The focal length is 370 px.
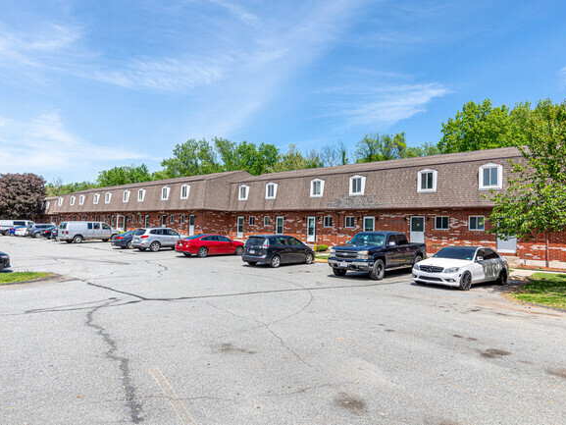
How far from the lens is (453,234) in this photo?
22929 millimetres

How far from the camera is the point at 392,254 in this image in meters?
15.5

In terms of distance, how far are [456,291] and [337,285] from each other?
13.0 feet

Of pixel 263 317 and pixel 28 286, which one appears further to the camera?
pixel 28 286

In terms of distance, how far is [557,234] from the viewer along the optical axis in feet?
64.9

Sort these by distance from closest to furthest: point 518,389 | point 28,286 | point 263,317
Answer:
point 518,389 < point 263,317 < point 28,286

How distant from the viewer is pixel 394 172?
2568 cm

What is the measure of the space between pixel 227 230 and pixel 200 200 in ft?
14.8

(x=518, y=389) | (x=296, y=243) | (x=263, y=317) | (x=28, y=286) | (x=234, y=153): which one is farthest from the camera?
(x=234, y=153)

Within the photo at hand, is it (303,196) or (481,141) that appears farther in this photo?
(481,141)

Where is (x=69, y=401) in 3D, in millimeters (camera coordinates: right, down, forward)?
(-2325, 2059, 4086)

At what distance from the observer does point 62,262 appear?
18575 millimetres

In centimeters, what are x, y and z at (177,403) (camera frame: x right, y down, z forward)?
(-115, 207, 406)

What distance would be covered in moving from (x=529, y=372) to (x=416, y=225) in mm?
20357

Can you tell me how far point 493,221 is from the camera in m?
13.3

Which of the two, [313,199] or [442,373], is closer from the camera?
[442,373]

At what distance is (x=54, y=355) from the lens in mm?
5496

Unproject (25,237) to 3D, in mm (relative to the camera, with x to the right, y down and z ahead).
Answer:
(-32101, 3062, 46971)

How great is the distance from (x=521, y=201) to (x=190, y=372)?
40.3ft

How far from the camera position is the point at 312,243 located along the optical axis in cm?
3014

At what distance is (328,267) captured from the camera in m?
18.7

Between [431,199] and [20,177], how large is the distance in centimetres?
6824

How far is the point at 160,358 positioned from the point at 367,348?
10.4ft
